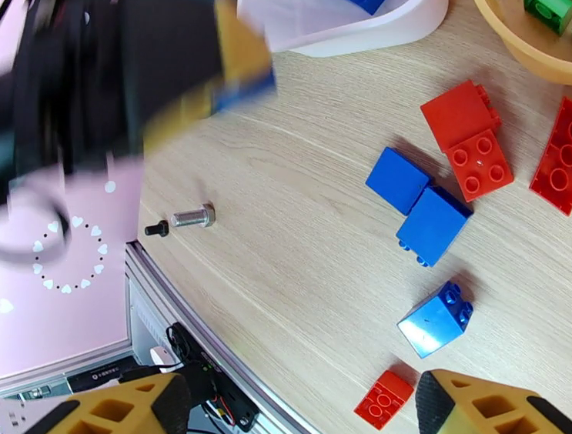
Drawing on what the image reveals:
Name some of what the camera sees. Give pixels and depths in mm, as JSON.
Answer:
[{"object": "small bolt", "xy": [192, 217], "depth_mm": 355}]

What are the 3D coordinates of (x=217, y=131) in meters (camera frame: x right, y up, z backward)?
(-0.077, 0.096, -0.352)

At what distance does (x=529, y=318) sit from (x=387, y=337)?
0.386 feet

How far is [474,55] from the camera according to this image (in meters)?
0.170

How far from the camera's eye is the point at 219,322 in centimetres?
39.5

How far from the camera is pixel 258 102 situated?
30.7 centimetres

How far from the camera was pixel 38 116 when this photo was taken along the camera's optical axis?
2.54 inches

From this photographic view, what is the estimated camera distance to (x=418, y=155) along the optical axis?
0.211 meters

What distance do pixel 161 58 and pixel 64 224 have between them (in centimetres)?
52.9

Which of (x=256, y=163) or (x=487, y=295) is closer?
(x=487, y=295)

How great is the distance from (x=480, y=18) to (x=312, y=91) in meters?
0.155

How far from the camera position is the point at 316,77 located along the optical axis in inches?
10.19

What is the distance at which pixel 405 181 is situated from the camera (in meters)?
0.205

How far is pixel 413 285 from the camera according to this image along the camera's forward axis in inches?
8.79

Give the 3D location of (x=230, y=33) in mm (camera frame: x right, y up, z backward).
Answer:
(-20, 64, -99)

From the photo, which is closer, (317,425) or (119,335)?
(317,425)

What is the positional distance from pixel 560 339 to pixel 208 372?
42.6 centimetres

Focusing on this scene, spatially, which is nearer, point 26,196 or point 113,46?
point 113,46
